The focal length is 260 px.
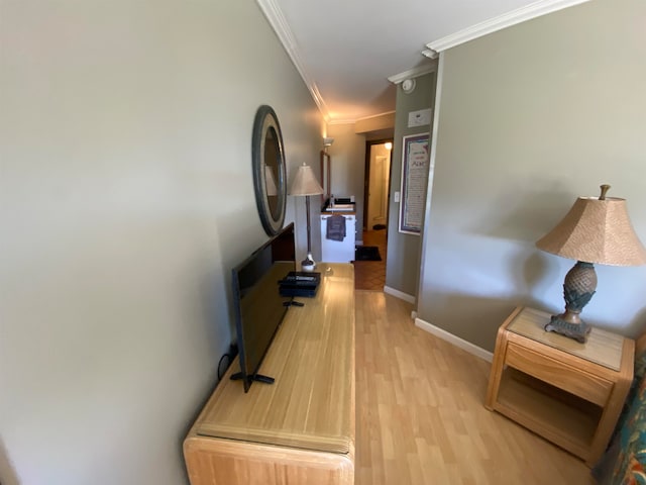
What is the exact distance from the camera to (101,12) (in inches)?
22.2

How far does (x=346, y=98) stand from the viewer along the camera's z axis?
3404mm

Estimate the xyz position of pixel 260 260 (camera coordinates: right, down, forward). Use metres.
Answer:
(-0.25, 0.07, 1.07)

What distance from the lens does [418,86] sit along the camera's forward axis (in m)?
2.54

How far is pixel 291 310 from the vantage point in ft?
4.92

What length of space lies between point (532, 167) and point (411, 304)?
180 centimetres

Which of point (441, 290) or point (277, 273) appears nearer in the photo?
point (277, 273)

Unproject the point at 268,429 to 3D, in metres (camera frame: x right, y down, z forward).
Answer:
(-0.17, 0.58, 0.82)

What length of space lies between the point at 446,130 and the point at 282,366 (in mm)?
2052

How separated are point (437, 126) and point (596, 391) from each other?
1.89m

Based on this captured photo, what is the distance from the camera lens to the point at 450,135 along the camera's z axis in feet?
6.74

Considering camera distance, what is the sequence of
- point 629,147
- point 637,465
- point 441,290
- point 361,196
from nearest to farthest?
point 637,465 < point 629,147 < point 441,290 < point 361,196

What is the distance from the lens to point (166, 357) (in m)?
0.78

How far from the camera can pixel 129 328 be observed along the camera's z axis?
2.15 ft

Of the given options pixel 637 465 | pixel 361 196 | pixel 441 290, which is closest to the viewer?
pixel 637 465

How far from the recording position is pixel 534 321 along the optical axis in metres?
1.56

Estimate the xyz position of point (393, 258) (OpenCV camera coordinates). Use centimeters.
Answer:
(84, 19, 316)

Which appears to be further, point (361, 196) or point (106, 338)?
point (361, 196)

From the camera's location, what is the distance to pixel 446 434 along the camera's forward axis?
150 cm

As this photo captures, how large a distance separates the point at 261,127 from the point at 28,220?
110 centimetres

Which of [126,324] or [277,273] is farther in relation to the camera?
[277,273]

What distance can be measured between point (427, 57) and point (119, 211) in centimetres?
251

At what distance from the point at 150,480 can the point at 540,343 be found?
177cm
